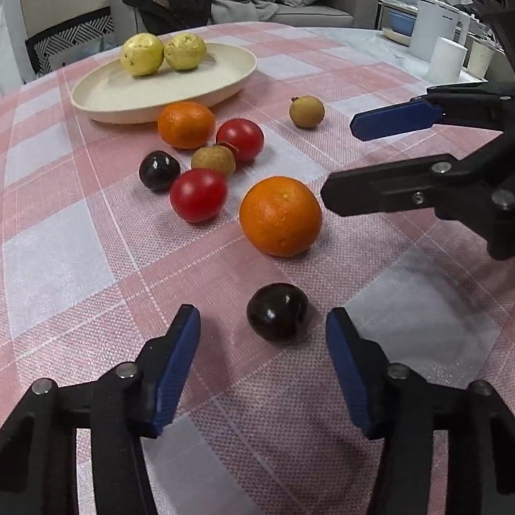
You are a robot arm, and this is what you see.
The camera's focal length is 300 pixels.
Q1. Before I do anything, I need to know how wide the dark plum at column 278, row 312 is. [millimeters] Reply in plain English.
A1. Side to side, the width of the dark plum at column 278, row 312 is about 24 mm.

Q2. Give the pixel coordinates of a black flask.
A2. This photo doesn't show any black flask.

